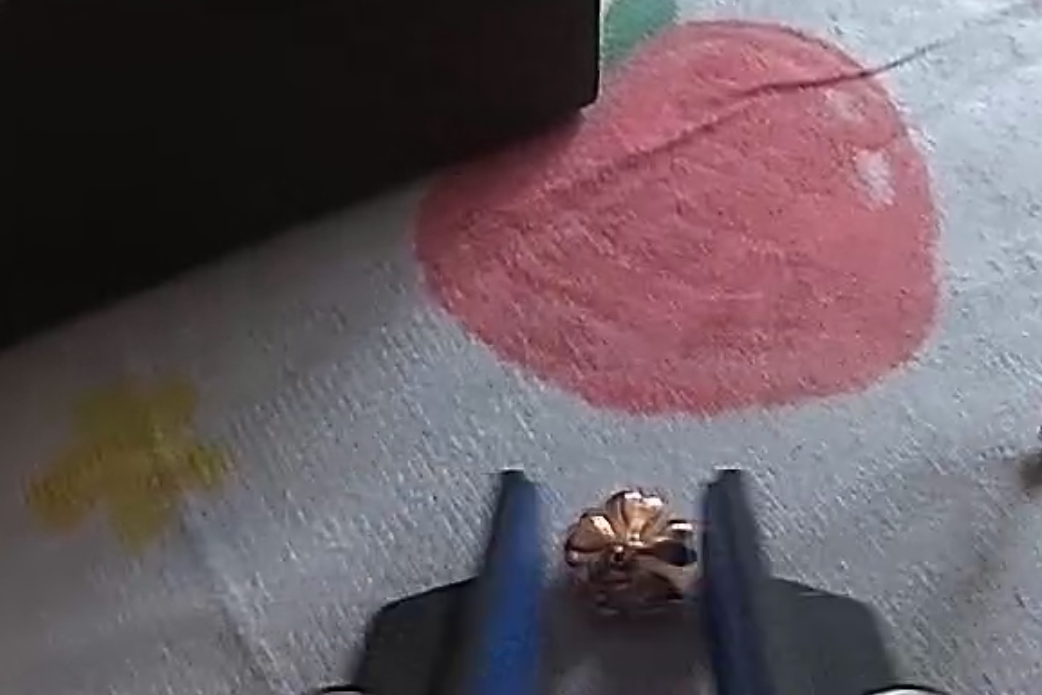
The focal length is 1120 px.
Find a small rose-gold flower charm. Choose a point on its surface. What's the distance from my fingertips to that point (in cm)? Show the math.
Where the fingertips would meet: pixel (621, 520), depth ≈ 13.1 cm
Small rose-gold flower charm: pixel (631, 560), depth ≈ 12.3 cm
Forward = object depth - fingertip depth = 12.3 - 13.1 = -0.8 cm
Right of the fingertips ≈ 0.1 cm
Down from the fingertips ≈ 0.3 cm
Distance = √(forward² + right² + down²) = √((-0.8)² + 0.1² + 0.3²) = 0.9 cm
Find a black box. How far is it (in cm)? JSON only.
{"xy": [338, 65], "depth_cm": 14.0}
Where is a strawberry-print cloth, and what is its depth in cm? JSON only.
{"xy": [663, 268], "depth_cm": 15.6}
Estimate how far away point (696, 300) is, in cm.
15.3
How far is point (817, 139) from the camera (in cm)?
17.2
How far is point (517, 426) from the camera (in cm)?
14.0
